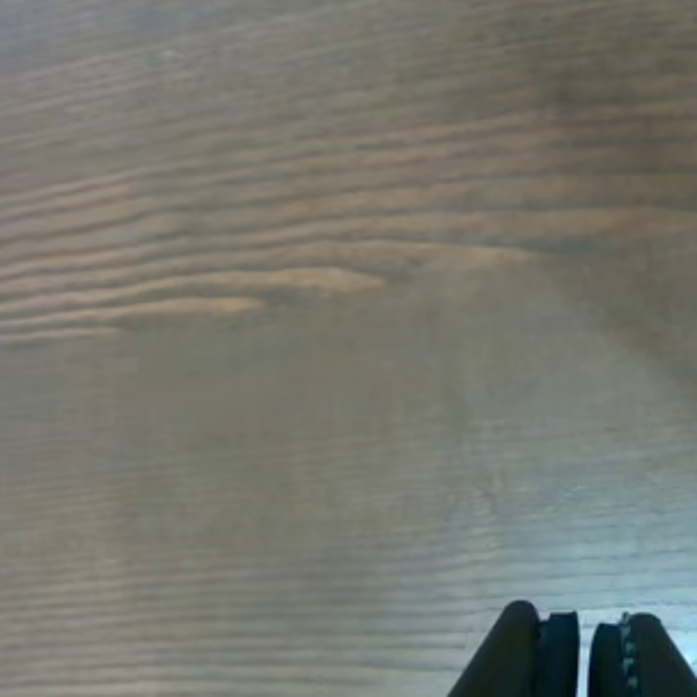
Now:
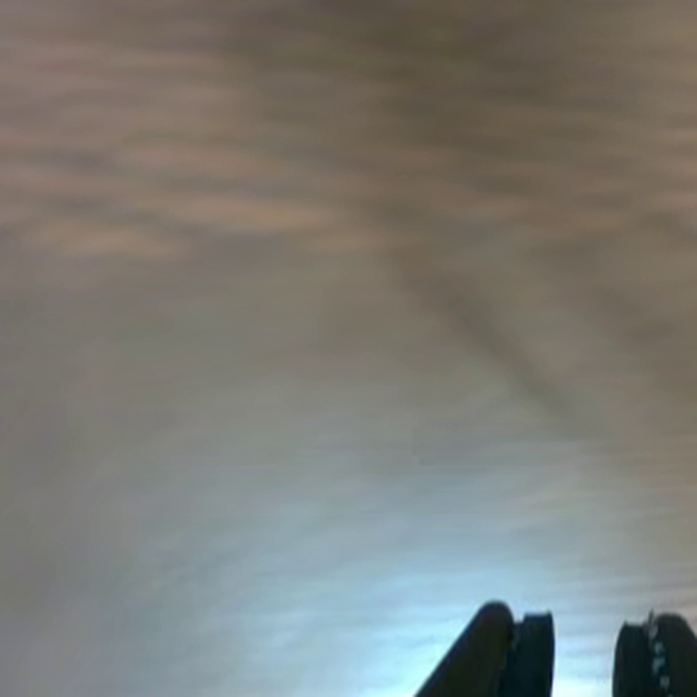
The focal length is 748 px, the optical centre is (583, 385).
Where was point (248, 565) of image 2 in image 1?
[601, 500]
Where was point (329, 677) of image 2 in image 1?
[673, 596]
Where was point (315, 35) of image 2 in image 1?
[614, 75]
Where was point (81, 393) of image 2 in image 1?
[472, 372]
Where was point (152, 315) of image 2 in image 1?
[516, 308]
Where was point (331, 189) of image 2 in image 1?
[637, 191]
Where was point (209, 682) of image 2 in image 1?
[579, 598]
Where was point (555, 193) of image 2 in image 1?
out of view
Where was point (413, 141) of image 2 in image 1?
out of view
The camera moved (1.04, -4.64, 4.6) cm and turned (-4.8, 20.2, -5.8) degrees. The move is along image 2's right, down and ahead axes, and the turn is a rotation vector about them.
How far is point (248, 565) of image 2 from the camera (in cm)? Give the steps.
Same point in image 1: (601, 500)
Lens distortion: small
With the camera's turn undone = (601, 500) rotated by (4.8, -20.2, 5.8) degrees = (320, 428)
Parallax in y = 428 - 565 = -137 px
Pixels from centre = 428 - 385 = 43 px
Depth = (focal length * move down - pixels from centre * move ahead) / parallax = (748 * (-4.64) - 43 * 4.6) / (-137) = (-3470.72 - 197.8) / (-137) = -3668.52 / (-137) = 26.8 cm
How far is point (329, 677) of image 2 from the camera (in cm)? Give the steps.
Same point in image 1: (673, 596)
Lens distortion: small
With the camera's turn undone = (673, 596) rotated by (4.8, -20.2, 5.8) degrees = (388, 528)
Parallax in y = 528 - 677 = -149 px
Pixels from centre = 528 - 385 = 143 px
Depth = (focal length * move down - pixels from centre * move ahead) / parallax = (748 * (-4.64) - 143 * 4.6) / (-149) = (-3470.72 - 657.8) / (-149) = -4128.52 / (-149) = 27.7 cm
